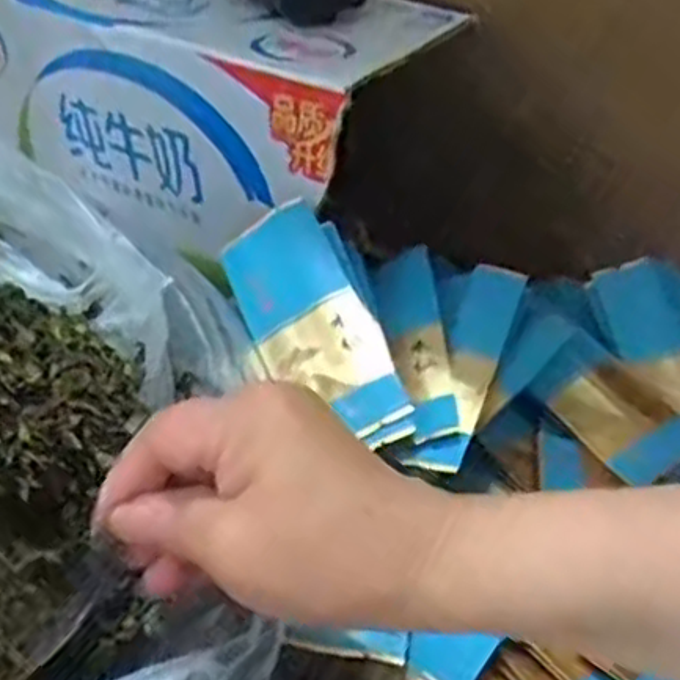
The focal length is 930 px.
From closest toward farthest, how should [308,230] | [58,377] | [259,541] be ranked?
1. [259,541]
2. [58,377]
3. [308,230]

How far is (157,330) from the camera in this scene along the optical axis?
0.382 metres

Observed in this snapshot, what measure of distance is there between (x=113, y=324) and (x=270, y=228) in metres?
0.115

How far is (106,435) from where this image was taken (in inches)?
13.89

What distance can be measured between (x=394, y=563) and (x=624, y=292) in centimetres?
32.3

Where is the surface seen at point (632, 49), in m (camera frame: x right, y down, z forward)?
(0.162, -0.160, 0.529)

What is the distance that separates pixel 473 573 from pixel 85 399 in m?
0.173

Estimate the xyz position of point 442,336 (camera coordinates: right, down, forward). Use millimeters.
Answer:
(50, -1, 454)

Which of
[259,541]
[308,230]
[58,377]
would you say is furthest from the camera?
[308,230]

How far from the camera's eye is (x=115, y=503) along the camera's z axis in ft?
0.963

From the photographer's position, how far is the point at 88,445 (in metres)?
0.347

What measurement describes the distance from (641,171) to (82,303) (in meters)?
0.359

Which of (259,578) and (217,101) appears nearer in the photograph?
(259,578)

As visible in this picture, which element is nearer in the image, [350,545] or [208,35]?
[350,545]

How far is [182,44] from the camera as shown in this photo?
1.557ft

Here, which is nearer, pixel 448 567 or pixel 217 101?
pixel 448 567

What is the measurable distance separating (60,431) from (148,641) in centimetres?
8.5

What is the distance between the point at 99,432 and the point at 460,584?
16.0 centimetres

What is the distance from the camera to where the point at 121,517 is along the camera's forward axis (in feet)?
0.964

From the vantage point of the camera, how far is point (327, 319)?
1.446 ft

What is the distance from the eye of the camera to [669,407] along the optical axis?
0.488m

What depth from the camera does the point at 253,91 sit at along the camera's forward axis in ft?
1.512

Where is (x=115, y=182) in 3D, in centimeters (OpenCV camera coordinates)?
(-14.1, -9.8, 58.9)
